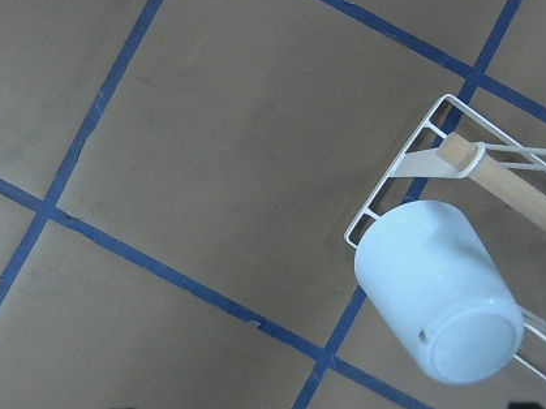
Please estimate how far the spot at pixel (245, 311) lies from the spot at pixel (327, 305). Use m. ~0.062 m
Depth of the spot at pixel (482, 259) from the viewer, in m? ~0.319 m
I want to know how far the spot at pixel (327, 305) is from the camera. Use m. ~0.457 m
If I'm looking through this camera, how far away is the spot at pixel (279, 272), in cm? ~45.6 cm
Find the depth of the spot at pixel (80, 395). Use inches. ~17.9 in
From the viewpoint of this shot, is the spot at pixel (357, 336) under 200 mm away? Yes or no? no
